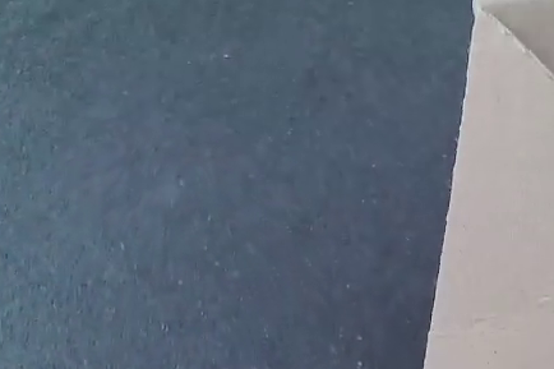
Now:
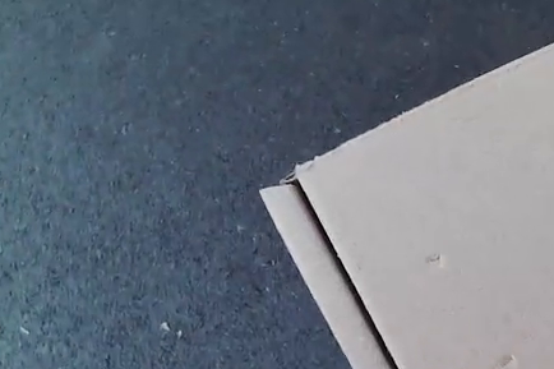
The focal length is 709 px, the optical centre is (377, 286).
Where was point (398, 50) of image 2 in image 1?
[414, 281]
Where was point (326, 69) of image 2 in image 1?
[357, 282]
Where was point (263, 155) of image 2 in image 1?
[296, 339]
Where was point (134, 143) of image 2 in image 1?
[186, 294]
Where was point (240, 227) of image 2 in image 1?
out of view
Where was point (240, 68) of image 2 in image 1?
[289, 258]
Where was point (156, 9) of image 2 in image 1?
[221, 173]
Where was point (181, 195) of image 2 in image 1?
[223, 353]
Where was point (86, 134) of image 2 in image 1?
[140, 269]
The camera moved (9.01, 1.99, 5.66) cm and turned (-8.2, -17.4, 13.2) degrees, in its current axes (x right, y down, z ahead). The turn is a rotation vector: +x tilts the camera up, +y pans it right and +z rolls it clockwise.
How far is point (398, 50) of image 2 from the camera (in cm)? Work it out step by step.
In image 1: (414, 281)
Lens distortion: too large to triangulate
Depth: about 21.9 cm
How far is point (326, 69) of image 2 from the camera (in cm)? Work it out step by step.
In image 1: (357, 282)
Lens distortion: too large to triangulate
Depth: about 22.1 cm
